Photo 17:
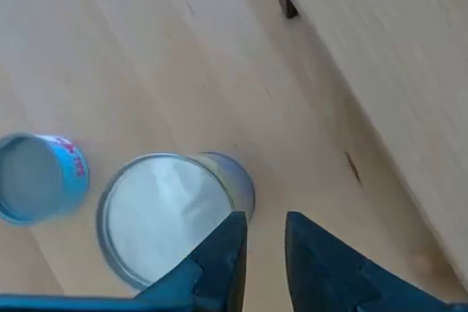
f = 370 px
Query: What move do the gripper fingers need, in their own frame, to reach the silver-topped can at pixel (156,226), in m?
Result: 0.044 left, 0.030 down, 0.052 forward
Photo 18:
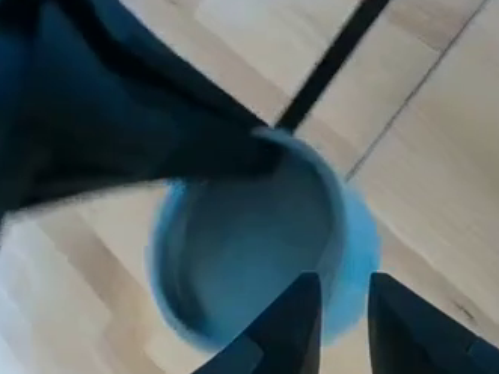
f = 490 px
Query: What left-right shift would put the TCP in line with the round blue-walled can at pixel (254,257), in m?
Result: 0.023 left
